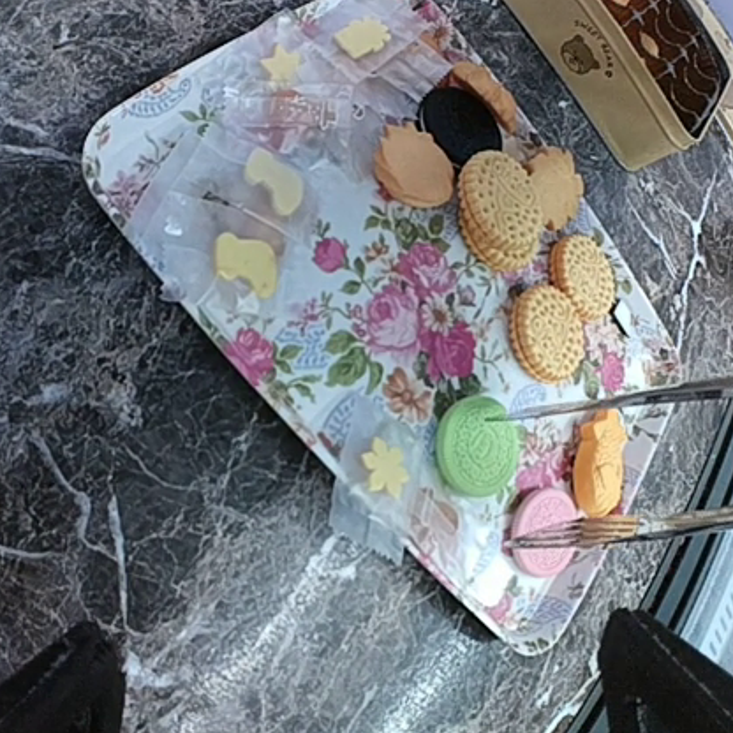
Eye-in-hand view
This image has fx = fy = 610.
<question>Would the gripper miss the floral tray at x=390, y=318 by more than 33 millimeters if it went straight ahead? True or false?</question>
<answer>false</answer>
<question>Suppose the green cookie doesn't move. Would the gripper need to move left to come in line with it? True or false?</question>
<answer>false</answer>
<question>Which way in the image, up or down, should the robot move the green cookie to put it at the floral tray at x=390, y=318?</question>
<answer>up</answer>
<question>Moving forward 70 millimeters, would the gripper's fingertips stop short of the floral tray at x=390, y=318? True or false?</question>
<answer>true</answer>
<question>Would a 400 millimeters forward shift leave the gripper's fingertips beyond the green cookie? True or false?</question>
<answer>true</answer>
